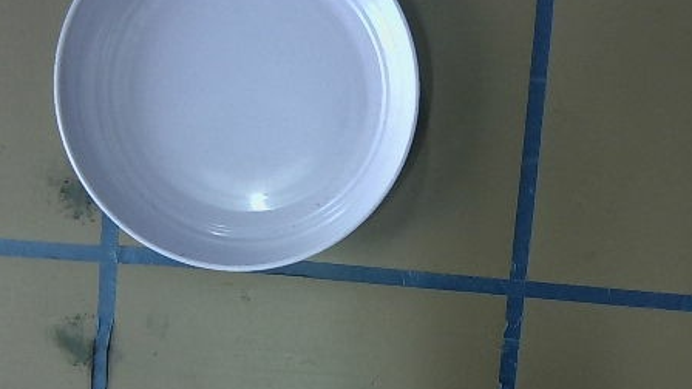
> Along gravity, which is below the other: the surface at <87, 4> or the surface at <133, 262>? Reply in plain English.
The one that's lower is the surface at <133, 262>.
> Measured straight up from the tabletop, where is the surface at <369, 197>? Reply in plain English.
The surface at <369, 197> is 1.7 centimeters above the tabletop.
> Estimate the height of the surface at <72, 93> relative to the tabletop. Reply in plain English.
The surface at <72, 93> is 2.1 centimeters above the tabletop.
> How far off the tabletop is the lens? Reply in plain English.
The lens's height over the tabletop is 41.2 centimeters.
